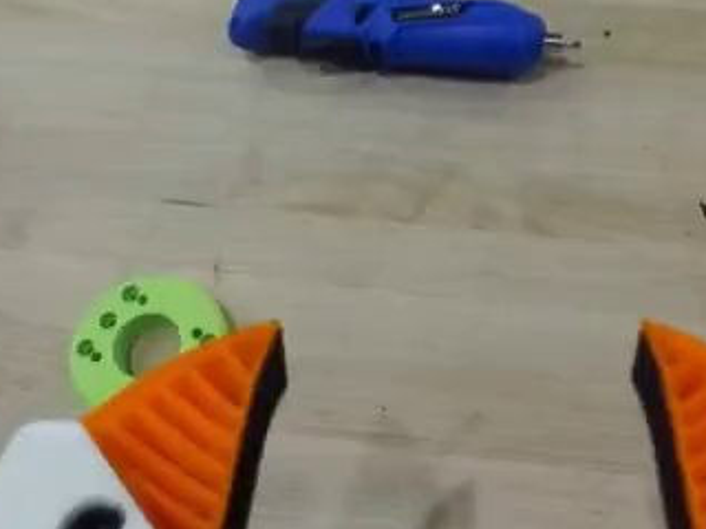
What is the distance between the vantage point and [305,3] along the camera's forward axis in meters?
0.50

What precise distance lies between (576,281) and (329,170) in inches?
6.60

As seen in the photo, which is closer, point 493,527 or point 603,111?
point 493,527

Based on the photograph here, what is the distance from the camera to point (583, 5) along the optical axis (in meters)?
0.51

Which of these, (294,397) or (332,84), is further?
(332,84)

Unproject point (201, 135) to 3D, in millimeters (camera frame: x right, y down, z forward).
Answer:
(-95, -82, 530)

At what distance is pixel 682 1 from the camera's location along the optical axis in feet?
1.65

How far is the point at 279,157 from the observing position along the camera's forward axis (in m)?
0.52

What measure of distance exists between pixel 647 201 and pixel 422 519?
0.23m

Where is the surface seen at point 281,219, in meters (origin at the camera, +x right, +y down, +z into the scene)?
(-0.044, -0.028, 0.510)

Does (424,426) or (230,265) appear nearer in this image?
(424,426)

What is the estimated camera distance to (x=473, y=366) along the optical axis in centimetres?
47.5

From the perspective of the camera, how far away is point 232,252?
509 mm

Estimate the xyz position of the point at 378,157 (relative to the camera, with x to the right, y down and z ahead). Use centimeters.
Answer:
(1.7, -6.7, 51.0)

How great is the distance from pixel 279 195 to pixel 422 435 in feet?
0.57

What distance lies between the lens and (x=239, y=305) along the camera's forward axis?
500 millimetres

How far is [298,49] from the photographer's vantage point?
0.51 metres

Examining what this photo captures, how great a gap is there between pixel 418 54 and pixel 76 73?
0.23 m

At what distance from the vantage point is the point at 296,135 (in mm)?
520

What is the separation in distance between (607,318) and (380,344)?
13.7 centimetres

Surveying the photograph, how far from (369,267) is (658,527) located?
0.23 meters
